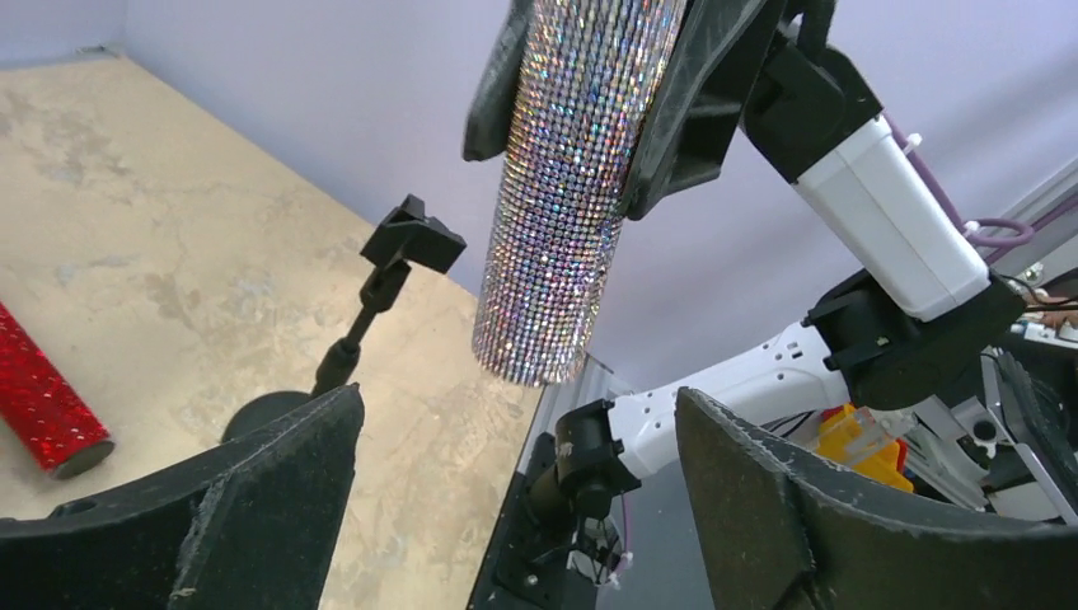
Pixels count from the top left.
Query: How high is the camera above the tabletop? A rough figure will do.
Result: roughly 46 centimetres
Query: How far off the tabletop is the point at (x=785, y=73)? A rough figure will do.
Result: roughly 46 centimetres
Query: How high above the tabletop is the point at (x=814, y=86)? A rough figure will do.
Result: roughly 46 centimetres
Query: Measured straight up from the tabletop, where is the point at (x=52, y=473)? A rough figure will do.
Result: roughly 2 centimetres
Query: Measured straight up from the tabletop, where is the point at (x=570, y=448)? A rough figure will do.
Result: roughly 12 centimetres
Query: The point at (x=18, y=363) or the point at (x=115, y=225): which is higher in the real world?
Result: the point at (x=18, y=363)
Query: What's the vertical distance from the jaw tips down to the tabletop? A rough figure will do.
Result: roughly 36 centimetres
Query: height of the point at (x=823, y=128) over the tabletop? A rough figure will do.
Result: roughly 45 centimetres
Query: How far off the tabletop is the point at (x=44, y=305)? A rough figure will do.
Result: roughly 0 centimetres
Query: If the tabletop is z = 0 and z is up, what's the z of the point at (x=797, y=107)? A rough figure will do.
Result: roughly 45 centimetres
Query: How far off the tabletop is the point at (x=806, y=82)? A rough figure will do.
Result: roughly 46 centimetres
